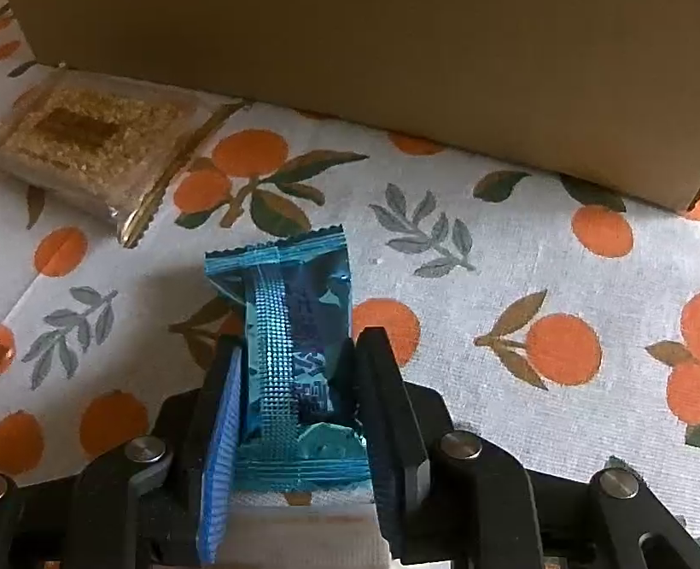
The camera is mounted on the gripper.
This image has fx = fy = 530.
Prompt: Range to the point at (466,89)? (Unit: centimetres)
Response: 14.7

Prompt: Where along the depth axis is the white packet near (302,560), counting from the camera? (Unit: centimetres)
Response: 9.3

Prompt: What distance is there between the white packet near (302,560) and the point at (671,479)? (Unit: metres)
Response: 0.091

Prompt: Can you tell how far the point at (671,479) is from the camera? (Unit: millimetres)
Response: 108

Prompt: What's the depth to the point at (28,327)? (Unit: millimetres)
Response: 140

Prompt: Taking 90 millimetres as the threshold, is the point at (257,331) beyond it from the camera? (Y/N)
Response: Y

